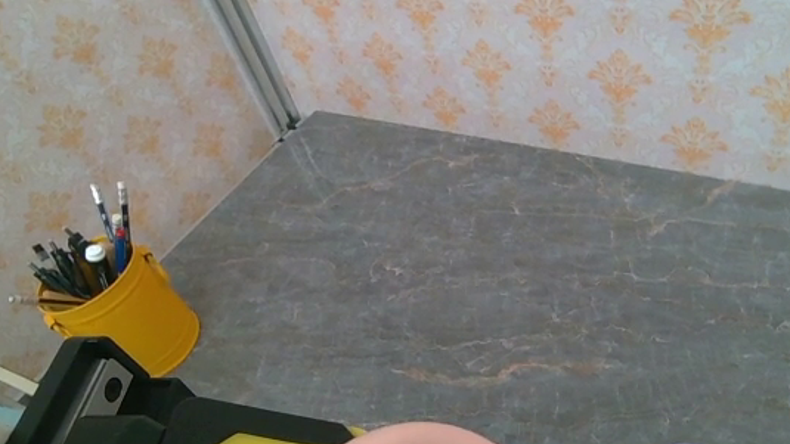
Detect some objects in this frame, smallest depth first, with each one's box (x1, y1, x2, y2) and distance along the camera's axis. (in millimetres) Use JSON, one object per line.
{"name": "pen", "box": [84, 243, 111, 291], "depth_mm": 488}
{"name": "pen", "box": [114, 226, 127, 276], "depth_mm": 496}
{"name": "yellow bucket", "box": [40, 245, 199, 376], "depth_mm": 521}

